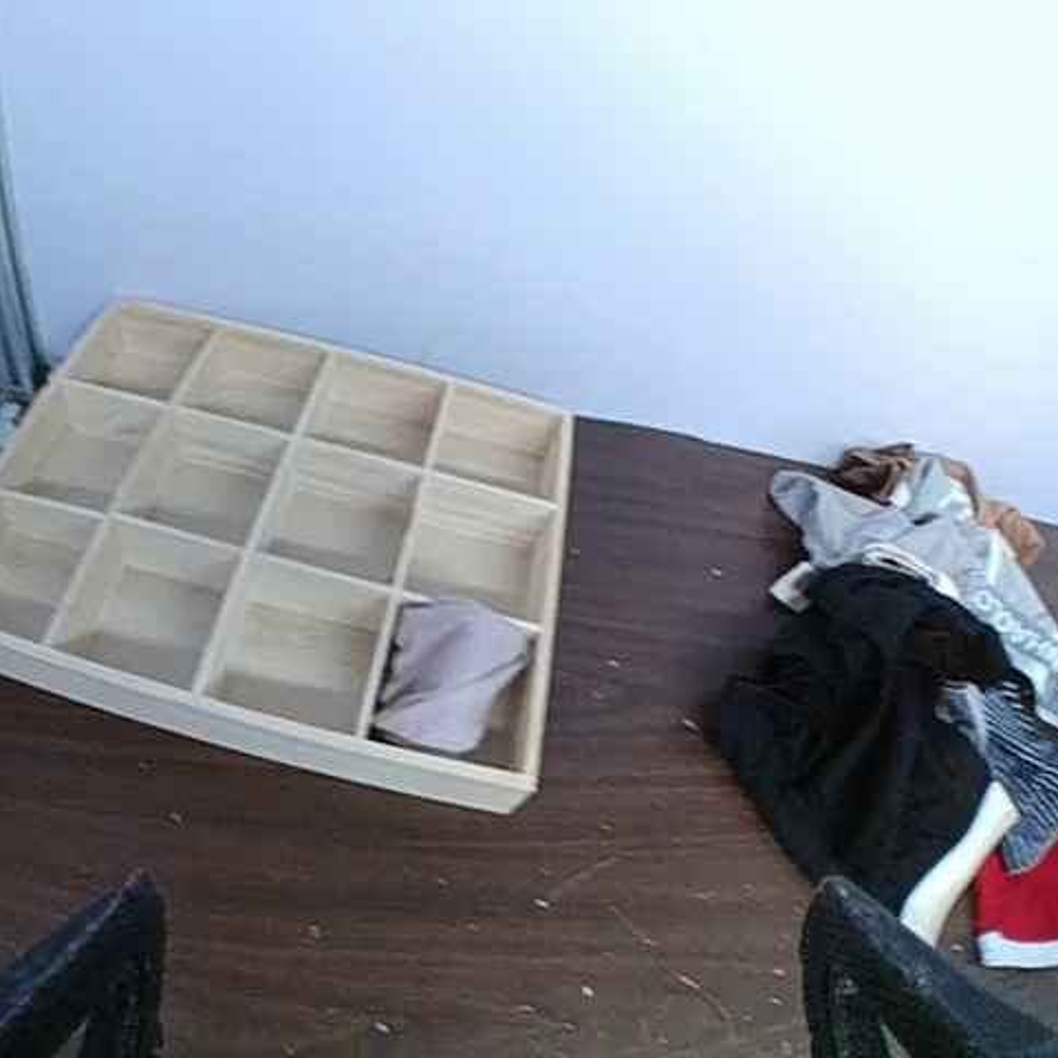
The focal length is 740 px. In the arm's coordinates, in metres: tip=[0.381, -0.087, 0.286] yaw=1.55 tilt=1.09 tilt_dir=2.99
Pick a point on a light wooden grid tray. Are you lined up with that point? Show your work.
Light wooden grid tray: at (375, 483)
Going straight down, the gripper lands at: (349, 992)
Error right in the picture ≈ -0.012 m, ignoring height (the point only appears right of the landing spot because of the viewpoint)
Error up in the picture ≈ 0.280 m
Picture right, in the arm's axes = (cos(yaw), sin(yaw)) = (cos(1.55), sin(1.55)) = (0.021, 1.000)
Picture up, in the arm's axes = (-sin(yaw), cos(yaw)) = (-1.000, 0.021)
Move = error right × picture right + error up × picture up = -0.012 × (0.021, 1.000) + 0.280 × (-1.000, 0.021) = (-0.280, -0.006) m
Target = tip + move = (0.381, -0.087) + (-0.280, -0.006) = (0.101, -0.093) m
Distance to move = √((-0.280)² + (-0.006)²) = 0.280 m
Lined up (within 0.02 m)? 0.280 ≥ 0.02, so no
